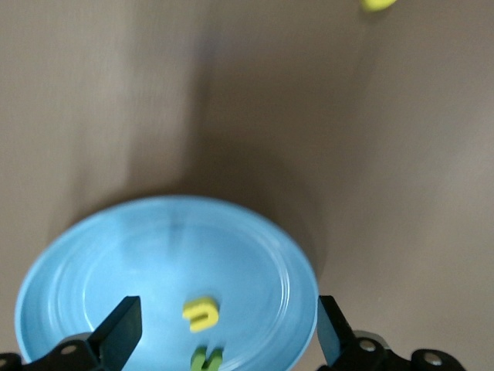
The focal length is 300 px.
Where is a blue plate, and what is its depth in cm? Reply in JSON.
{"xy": [170, 250], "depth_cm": 20.0}
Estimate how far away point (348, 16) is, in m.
0.169
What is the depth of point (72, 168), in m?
0.176
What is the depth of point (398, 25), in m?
0.174
